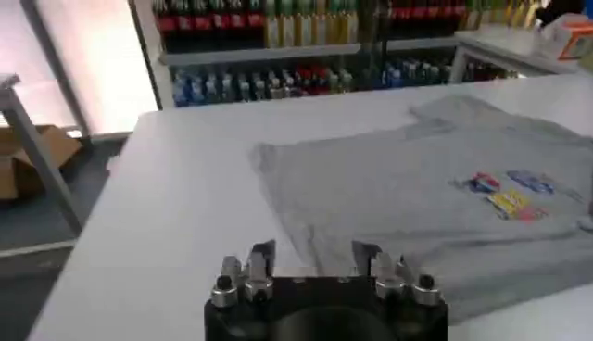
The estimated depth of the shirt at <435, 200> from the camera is 41.7 centimetres.
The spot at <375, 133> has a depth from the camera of 57.4 centimetres.
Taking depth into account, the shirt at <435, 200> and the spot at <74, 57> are 207.4 centimetres apart.
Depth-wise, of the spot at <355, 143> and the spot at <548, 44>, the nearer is the spot at <355, 143>.
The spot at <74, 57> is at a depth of 172.1 centimetres.
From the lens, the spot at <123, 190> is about 44.1 centimetres away.
